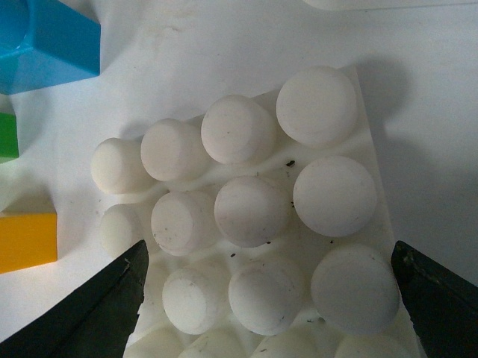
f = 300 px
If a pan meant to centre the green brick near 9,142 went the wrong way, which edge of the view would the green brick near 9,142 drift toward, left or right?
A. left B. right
A
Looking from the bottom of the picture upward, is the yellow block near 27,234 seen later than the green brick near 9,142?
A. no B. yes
A
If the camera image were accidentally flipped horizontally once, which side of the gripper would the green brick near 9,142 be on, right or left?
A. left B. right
B
